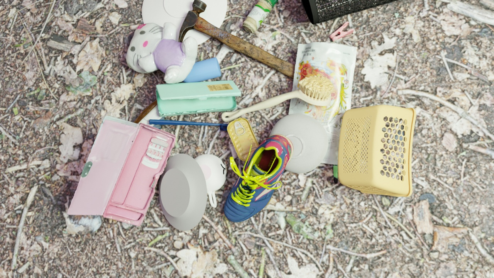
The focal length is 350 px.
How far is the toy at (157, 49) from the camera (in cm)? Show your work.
Edges: (131, 39), (195, 63)
True size across the line of sight ≈ 16.3 cm
Size in pixels = sqrt((195 - 131)^2 + (63 - 39)^2) = 68 px
Depth = focal length * true size / size in pixels = 350 * 16.3 / 68 = 83.9 cm
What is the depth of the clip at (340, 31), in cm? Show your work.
Edges: (329, 37), (349, 23)
True size across the line of sight ≈ 5.9 cm
Size in pixels = sqrt((349 - 329)^2 + (37 - 23)^2) = 24 px
Depth = focal length * true size / size in pixels = 350 * 5.9 / 24 = 86.0 cm
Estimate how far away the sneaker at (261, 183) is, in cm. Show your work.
Edges: (269, 136), (242, 221)
True size across the line of sight ≈ 19.0 cm
Size in pixels = sqrt((269 - 242)^2 + (221 - 136)^2) = 89 px
Depth = focal length * true size / size in pixels = 350 * 19.0 / 89 = 74.7 cm
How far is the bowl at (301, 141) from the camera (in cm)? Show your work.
Edges: (299, 113), (299, 173)
True size across the line of sight ≈ 13.2 cm
Size in pixels = 173 - 113 = 60 px
Depth = focal length * true size / size in pixels = 350 * 13.2 / 60 = 77.0 cm
